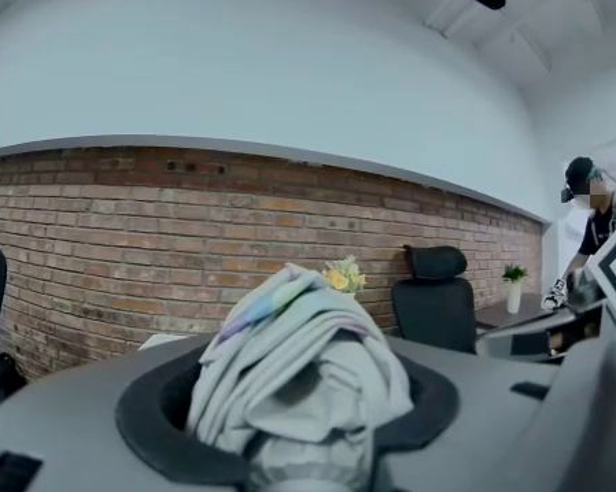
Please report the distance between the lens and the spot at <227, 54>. 582 millimetres
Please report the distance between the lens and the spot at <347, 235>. 862 millimetres
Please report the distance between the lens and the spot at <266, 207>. 763 millimetres
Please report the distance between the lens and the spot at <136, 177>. 613 millimetres
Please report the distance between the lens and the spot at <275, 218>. 771 millimetres
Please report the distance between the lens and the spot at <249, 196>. 744 millimetres
